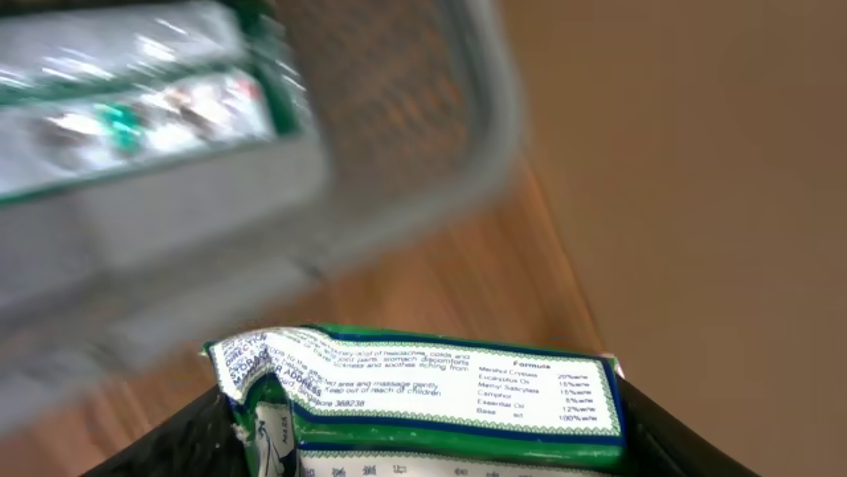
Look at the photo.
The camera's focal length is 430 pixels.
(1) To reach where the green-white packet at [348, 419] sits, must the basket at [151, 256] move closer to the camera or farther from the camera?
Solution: closer
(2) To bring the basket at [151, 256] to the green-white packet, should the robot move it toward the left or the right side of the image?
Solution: right
